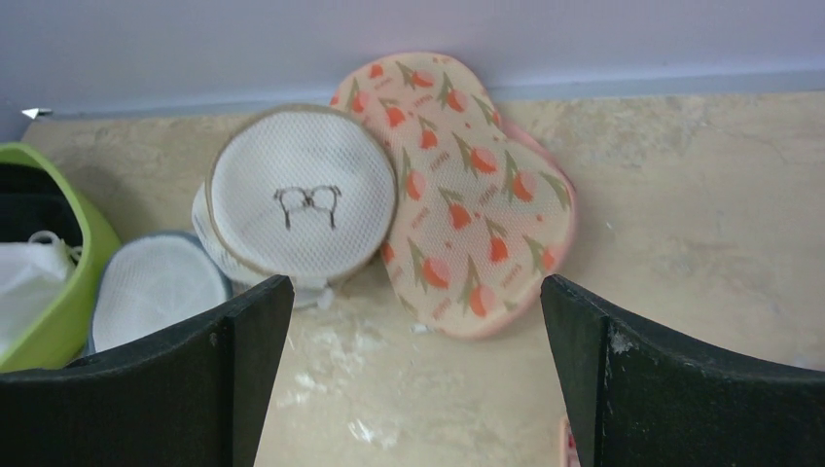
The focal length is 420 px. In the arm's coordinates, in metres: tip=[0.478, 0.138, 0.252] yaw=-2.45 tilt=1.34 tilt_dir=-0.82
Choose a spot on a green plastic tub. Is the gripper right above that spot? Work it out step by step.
Green plastic tub: pixel (47, 345)
Going straight down, the gripper lands at: (485, 372)
Offset right in the image ≈ -0.412 m
Offset up in the image ≈ 0.027 m
Image right, in the arm's axes = (cos(yaw), sin(yaw)) = (cos(-2.45), sin(-2.45)) = (-0.770, -0.638)
Image up, in the arm's axes = (-sin(yaw), cos(yaw)) = (0.638, -0.770)
Move = offset right * image right + offset up * image up = -0.412 * (-0.770, -0.638) + 0.027 * (0.638, -0.770) = (0.334, 0.242) m
Goal = tip + move = (0.478, 0.138) + (0.334, 0.242) = (0.812, 0.380) m
Length of the move = sqrt(0.334^2 + 0.242^2) = 0.412 m
Lined up (within 0.02 m)? 0.412 >= 0.02, so no
